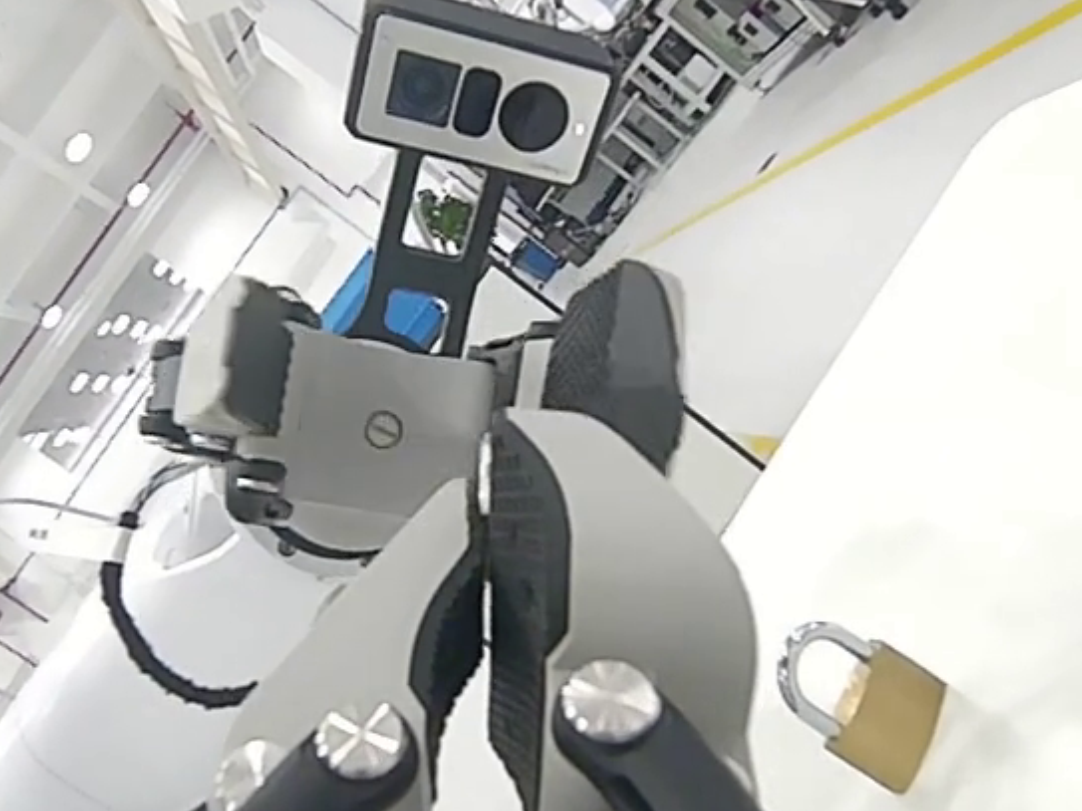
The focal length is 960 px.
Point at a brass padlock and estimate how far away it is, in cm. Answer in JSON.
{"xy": [879, 702], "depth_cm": 33.7}
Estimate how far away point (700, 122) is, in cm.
556.3
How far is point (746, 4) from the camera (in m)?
4.505
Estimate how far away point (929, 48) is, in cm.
330.3
